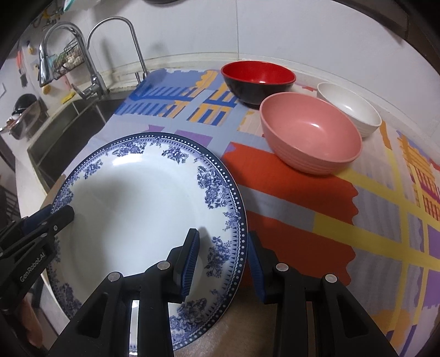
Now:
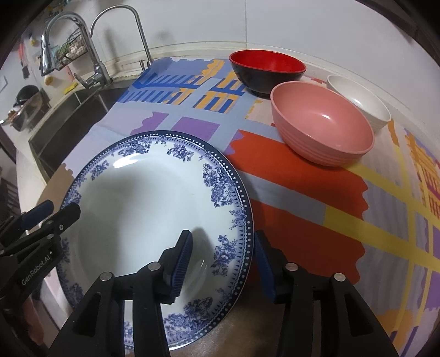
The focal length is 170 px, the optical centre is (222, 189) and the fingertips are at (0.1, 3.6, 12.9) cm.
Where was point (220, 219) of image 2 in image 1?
[214, 220]
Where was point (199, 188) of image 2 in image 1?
[193, 190]
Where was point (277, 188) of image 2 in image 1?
[267, 198]
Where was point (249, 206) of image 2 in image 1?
[243, 208]
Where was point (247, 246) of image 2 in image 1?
[241, 247]
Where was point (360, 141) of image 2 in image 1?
[348, 149]
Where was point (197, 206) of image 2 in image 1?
[191, 207]
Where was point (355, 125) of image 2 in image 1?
[343, 133]
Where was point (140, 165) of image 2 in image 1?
[135, 166]
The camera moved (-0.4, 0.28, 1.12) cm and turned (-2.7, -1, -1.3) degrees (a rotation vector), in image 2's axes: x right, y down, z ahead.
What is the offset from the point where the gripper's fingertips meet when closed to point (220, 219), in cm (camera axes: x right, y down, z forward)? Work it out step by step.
Same point in image 1: (214, 220)
Lens distortion: small
Corrected for the turn = (214, 220) rotated by (2.7, 1, 1.3) degrees = (216, 212)
Parallax in y = 212 − 219 = -7 px, too small to triangulate
Depth by eye ≈ 12.7 cm
Right of the camera = (x − centre x) × depth ÷ focal length = (220 − 222) × 12.7 ÷ 170 = -0.1 cm
Down from the camera = (y − centre y) × depth ÷ focal length = (219 − 189) × 12.7 ÷ 170 = 2.2 cm
From the fingertips = (right, down, depth) − fingertips = (-0.1, 2.2, 12.7) − (0.1, 3.6, 12.9) = (-0.2, -1.4, -0.2) cm
Would the fingertips close on that exact spot? maybe
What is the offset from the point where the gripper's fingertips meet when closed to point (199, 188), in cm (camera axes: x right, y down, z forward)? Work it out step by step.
Same point in image 1: (193, 190)
Lens distortion: small
Corrected for the turn = (193, 190) rotated by (2.7, 1, 1.3) degrees = (196, 181)
Parallax in y = 181 − 188 = -7 px, too small to triangulate
Depth by eye ≈ 14.5 cm
Right of the camera = (x − centre x) × depth ÷ focal length = (199 − 222) × 14.5 ÷ 170 = -2.0 cm
Down from the camera = (y − centre y) × depth ÷ focal length = (188 − 189) × 14.5 ÷ 170 = -0.1 cm
From the fingertips = (right, down, depth) − fingertips = (-2.0, -0.1, 14.5) − (0.1, 3.6, 12.9) = (-2.1, -3.7, 1.6) cm
Would the fingertips close on that exact spot? no
